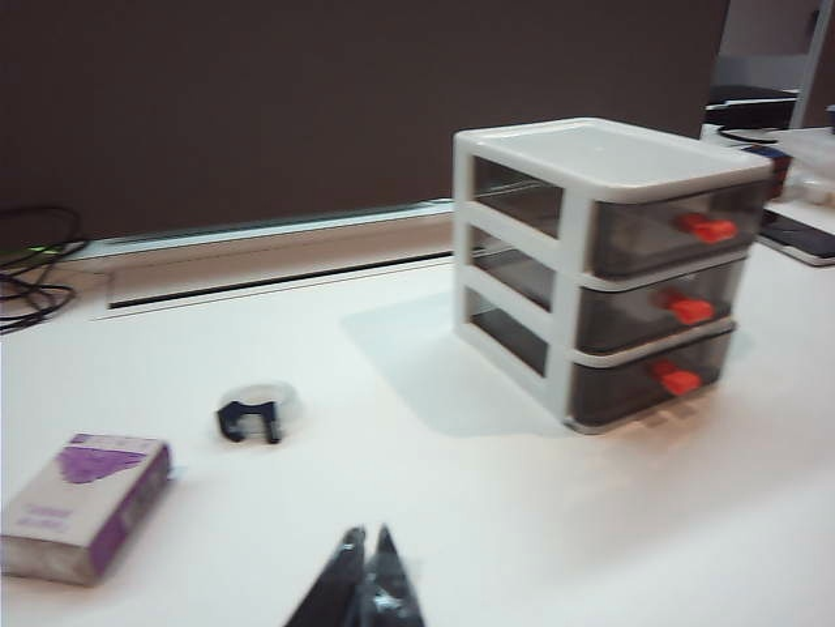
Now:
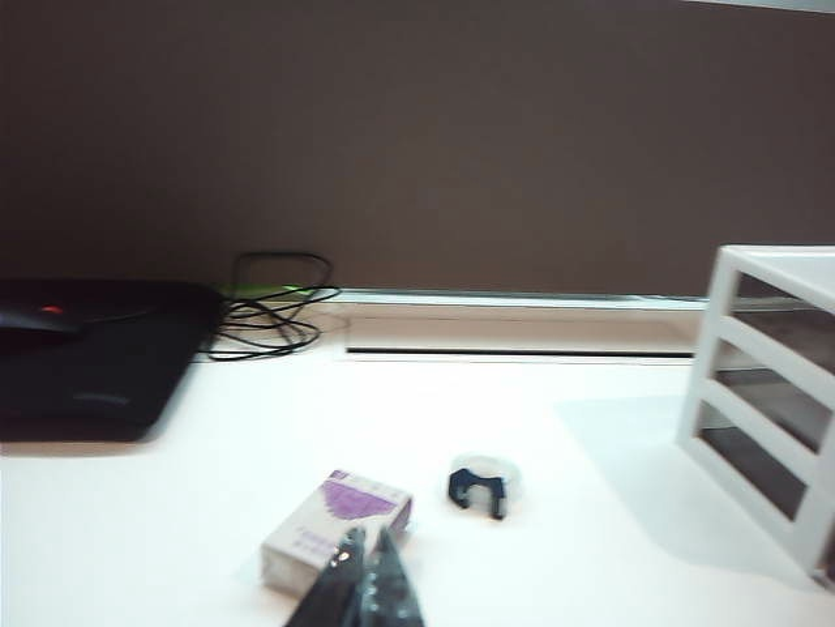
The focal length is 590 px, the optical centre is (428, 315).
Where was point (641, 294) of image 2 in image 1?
[428, 200]
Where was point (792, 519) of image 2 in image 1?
[543, 376]
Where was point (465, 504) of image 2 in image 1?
[238, 437]
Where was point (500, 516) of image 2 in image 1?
[276, 440]
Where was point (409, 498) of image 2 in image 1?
[163, 445]
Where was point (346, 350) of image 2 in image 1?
[108, 307]
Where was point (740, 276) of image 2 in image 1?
[474, 159]
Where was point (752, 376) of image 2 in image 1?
[505, 258]
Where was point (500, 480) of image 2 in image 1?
[272, 404]
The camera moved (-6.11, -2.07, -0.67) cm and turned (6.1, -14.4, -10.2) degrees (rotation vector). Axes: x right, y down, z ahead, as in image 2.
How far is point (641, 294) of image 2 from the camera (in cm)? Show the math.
In image 1: (428, 200)
Lens distortion: small
With the camera's turn undone = (428, 200) rotated by (-6.1, 14.4, 10.2) degrees = (593, 276)
Parallax in x = 593 - 641 = -48 px
Pixels from centre = 593 - 428 = 165 px
Depth = (focal length · move right - pixels from centre · move ahead) / parallax = (590 · (-6.11) - 165 · (-0.67)) / (-48) = (-3604.9 - (-110.55)) / (-48) = -3494.35 / (-48) = 72.8 cm
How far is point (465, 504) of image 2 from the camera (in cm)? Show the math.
In image 1: (238, 437)
Lens distortion: small
With the camera's turn undone = (238, 437) rotated by (-6.1, 14.4, 10.2) degrees = (366, 474)
Parallax in x = 366 - 465 = -99 px
Pixels from centre = 366 - 428 = -62 px
Depth = (focal length · move right - pixels from centre · move ahead) / parallax = (590 · (-6.11) - (-62) · (-0.67)) / (-99) = (-3604.9 - 41.54) / (-99) = -3646.44 / (-99) = 36.8 cm
